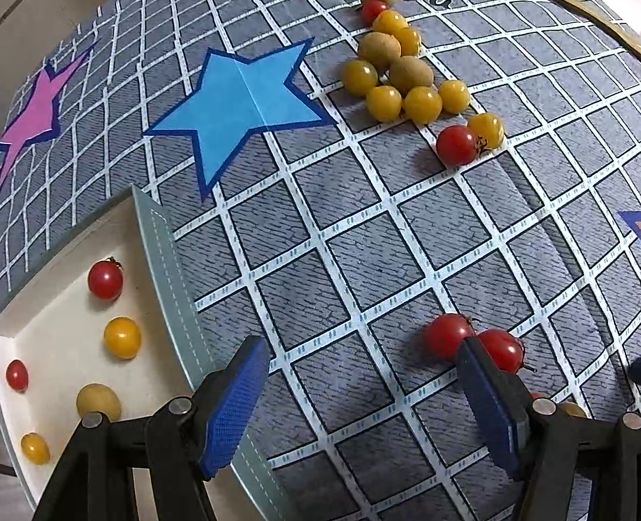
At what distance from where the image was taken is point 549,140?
0.503 feet

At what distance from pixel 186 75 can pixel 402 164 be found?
183 mm

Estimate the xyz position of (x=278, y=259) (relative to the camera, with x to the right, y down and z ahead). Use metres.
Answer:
(-0.021, 0.000, 0.161)

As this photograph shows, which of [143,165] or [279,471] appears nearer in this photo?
[279,471]

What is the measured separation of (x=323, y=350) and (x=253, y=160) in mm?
109

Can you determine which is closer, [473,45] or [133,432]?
[133,432]

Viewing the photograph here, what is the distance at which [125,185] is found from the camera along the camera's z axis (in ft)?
0.626

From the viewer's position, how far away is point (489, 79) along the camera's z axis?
16.9 centimetres

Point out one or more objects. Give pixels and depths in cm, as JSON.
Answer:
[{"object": "desk", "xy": [359, 232], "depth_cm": 15.7}]

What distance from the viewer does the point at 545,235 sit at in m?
0.141

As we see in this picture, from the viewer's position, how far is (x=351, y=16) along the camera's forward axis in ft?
0.660

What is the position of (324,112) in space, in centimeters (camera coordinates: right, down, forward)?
(0.1, -8.7, 17.9)

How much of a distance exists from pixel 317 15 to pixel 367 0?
42 mm

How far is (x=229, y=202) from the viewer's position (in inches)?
6.83

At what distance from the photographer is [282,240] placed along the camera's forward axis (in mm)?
163

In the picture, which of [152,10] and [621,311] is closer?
[621,311]

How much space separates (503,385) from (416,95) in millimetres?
146

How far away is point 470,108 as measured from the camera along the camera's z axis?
0.165m
